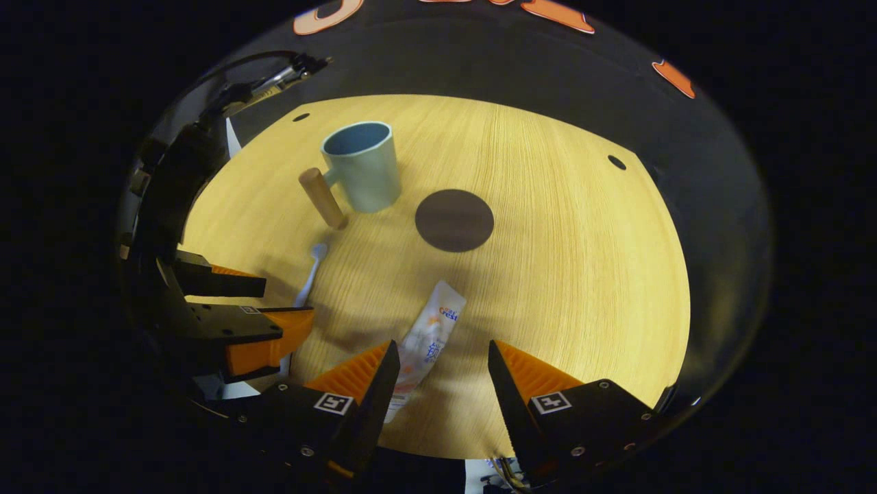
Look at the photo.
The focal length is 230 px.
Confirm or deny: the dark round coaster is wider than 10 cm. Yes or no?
no
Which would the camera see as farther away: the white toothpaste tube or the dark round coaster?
the dark round coaster
